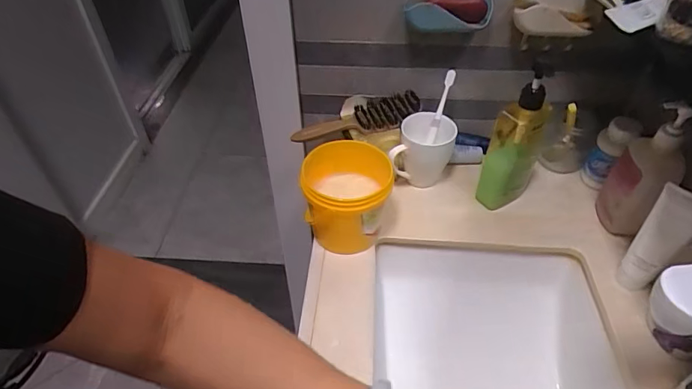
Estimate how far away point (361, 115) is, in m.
0.676
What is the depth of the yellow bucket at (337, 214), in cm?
61.8
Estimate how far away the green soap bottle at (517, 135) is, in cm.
63.2
